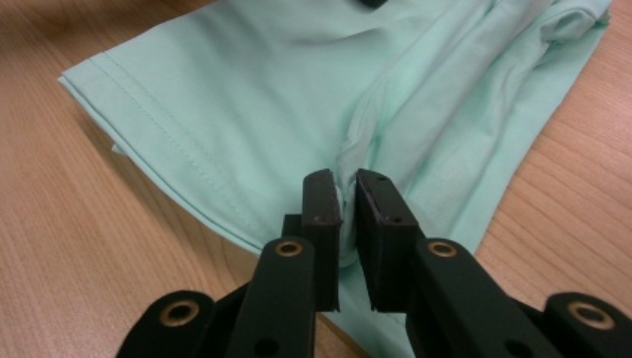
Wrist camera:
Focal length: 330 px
From the camera's viewpoint, the closer of point x=233, y=63 and point x=36, y=311 is point x=36, y=311.
Seen from the camera, the garment seen at x=246, y=96 lies at a depth of 13.7 centimeters.
The camera sees point x=614, y=263 at a depth of 11.0 centimeters.
Point x=233, y=63 and the garment seen at x=246, y=96 sit about 2.8 centimeters from each other.
When point x=225, y=313 and point x=543, y=173 are compared by distance to the camera, the closer is point x=225, y=313.
The camera is separated from point x=69, y=276 by 11.2 centimeters.
Relative to the camera, point x=588, y=211 sits at a depth of 12.0 centimeters.
